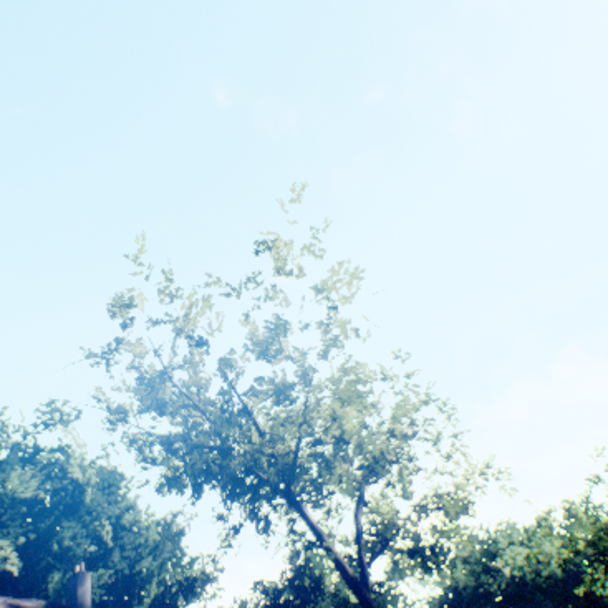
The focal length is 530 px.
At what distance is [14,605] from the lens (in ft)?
61.1

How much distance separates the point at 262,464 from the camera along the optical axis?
25.0m

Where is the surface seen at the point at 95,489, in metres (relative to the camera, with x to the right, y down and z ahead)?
(-19.74, 17.78, 46.04)

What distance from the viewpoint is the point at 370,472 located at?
25318 millimetres

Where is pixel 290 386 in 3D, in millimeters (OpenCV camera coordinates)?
(-651, 3502, 21145)

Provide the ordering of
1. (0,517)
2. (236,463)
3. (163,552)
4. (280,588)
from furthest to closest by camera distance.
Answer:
(280,588) → (163,552) → (0,517) → (236,463)

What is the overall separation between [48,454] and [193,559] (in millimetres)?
19375

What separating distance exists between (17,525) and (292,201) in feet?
129

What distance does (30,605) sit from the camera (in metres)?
19.2

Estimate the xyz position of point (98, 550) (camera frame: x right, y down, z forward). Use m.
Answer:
(-19.98, 24.27, 46.84)

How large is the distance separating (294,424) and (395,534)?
6.02 m

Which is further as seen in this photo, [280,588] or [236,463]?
[280,588]

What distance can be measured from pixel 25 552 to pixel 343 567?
39.5m

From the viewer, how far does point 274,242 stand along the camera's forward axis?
64.8 feet

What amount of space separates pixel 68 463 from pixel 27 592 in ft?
40.8

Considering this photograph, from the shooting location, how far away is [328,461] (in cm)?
2413

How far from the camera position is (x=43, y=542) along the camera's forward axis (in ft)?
138

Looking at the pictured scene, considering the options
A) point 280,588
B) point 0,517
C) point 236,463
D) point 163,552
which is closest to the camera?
point 236,463

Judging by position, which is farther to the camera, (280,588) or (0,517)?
(280,588)

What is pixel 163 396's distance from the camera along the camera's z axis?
2172 cm

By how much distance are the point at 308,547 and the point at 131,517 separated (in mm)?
30031

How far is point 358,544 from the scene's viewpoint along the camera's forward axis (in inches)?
837

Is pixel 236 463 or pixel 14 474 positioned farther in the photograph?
pixel 14 474
